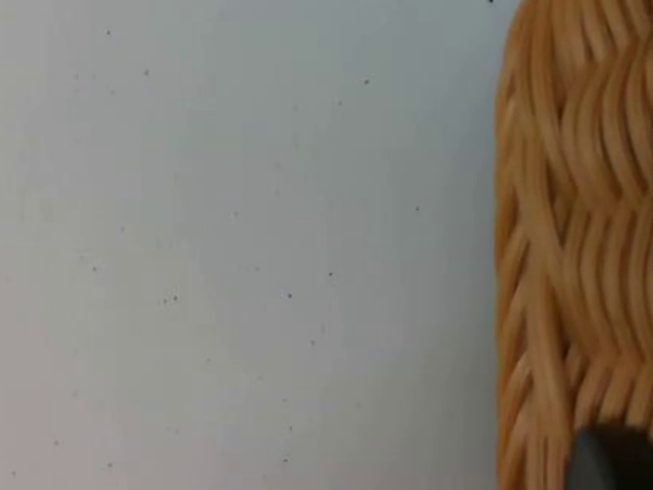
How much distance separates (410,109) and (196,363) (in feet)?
0.309

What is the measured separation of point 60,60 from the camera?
0.221 meters

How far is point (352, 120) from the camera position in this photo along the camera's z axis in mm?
260

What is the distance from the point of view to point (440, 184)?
0.270 meters

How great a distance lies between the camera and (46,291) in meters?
0.213

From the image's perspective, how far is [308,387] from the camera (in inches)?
9.58

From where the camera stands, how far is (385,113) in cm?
26.5

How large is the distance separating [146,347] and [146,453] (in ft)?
0.078

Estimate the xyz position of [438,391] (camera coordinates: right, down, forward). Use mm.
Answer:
(30, 40, 261)

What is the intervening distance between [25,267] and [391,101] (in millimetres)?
110

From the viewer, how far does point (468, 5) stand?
0.941 feet

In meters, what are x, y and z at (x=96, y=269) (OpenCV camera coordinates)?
(-0.052, 0.006, 0.220)

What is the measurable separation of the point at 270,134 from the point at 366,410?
0.076 m

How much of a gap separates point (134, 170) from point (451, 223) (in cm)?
9.2

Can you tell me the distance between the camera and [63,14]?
0.731 ft

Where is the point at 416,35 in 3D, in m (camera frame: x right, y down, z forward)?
(0.026, -0.060, 0.275)

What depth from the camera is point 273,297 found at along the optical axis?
242 millimetres

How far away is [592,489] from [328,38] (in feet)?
0.574
